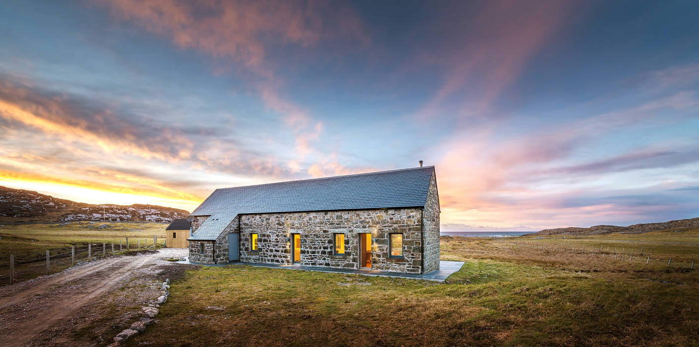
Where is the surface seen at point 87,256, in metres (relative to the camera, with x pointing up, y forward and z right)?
(-7.54, 27.45, -23.74)

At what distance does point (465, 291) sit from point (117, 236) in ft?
229

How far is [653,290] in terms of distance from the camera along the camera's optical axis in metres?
10.2

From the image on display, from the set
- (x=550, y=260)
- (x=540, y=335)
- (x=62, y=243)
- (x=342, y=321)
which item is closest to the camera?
(x=540, y=335)

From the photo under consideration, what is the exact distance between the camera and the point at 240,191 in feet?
97.2

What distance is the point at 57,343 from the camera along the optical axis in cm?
723

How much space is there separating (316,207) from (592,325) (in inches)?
640

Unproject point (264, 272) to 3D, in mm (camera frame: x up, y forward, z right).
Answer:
(-6228, 19047, -5323)

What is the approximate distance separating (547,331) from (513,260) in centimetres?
2074

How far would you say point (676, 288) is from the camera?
34.5ft

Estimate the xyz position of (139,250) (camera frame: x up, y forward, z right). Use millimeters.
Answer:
(-8087, 31938, -22168)

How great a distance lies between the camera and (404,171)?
2166cm

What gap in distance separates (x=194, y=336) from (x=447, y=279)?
12492 mm

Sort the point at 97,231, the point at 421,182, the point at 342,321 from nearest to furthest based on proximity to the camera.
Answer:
1. the point at 342,321
2. the point at 421,182
3. the point at 97,231

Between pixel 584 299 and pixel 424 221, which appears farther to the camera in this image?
pixel 424 221

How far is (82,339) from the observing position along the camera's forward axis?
24.6 ft

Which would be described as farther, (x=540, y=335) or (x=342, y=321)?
(x=342, y=321)

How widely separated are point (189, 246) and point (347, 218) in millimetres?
13305

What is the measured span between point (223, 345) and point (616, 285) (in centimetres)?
1328

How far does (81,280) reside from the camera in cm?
1581

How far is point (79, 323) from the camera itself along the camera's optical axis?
8.72m

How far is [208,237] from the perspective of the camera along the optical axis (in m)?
23.4

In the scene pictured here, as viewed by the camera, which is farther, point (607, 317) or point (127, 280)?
point (127, 280)
